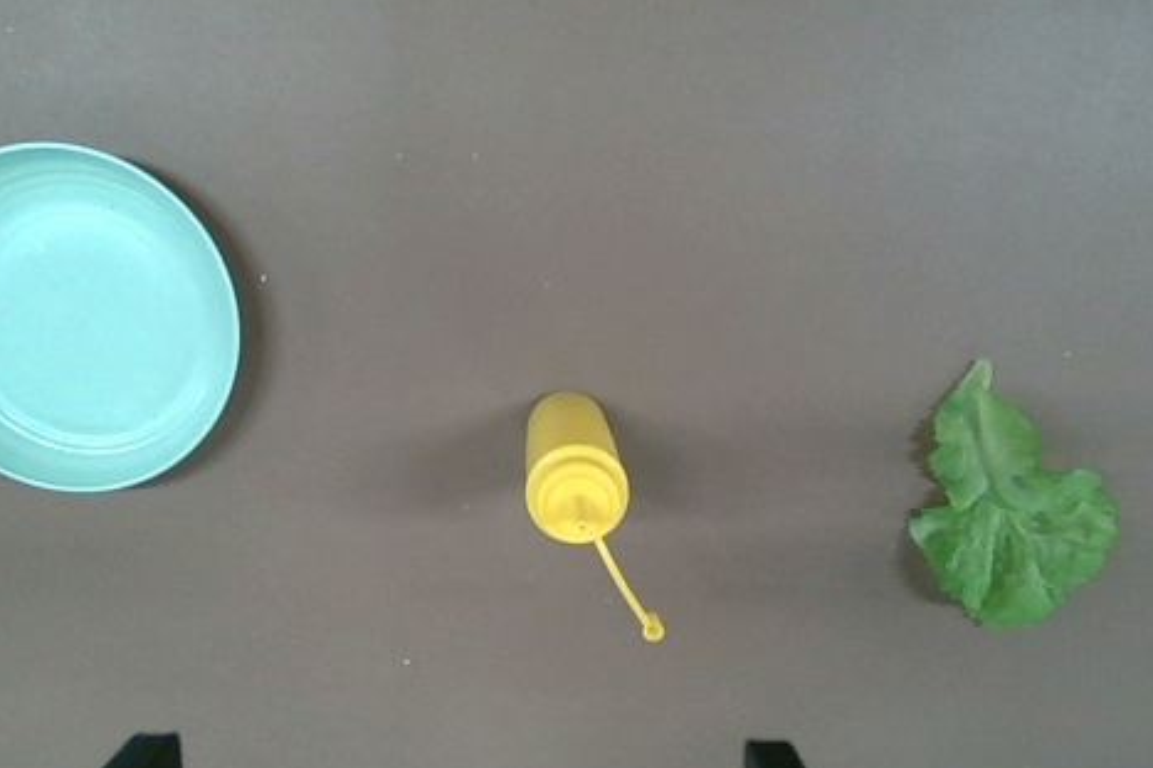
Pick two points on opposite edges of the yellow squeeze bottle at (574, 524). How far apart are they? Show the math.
Physical size ≈ 3.9 cm
Edge pixels: (542, 533), (626, 512)
Size in pixels = √((626 - 542)² + (533 - 512)²) = 87 px
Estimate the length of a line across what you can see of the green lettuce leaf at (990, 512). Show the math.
Physical size ≈ 9.1 cm
Edge pixels: (931, 570), (1041, 463)
Size in pixels = √((1041 - 931)² + (570 - 463)²) = 153 px
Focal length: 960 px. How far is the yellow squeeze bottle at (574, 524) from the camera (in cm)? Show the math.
Depth = focal length · physical size / size in pixels = 960 · 3.9 / 87 = 43.0 cm
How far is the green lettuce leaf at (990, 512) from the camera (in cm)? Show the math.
Depth = focal length · physical size / size in pixels = 960 · 9.1 / 153 = 57.1 cm
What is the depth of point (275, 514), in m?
0.589
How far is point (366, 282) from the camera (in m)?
0.556
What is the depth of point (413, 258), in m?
0.553
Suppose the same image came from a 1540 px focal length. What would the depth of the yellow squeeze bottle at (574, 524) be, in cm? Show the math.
Depth = focal length · physical size / size in pixels = 1540 · 3.9 / 87 = 69.0 cm
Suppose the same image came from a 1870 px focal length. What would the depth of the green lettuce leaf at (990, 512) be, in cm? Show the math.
Depth = focal length · physical size / size in pixels = 1870 · 9.1 / 153 = 111.2 cm
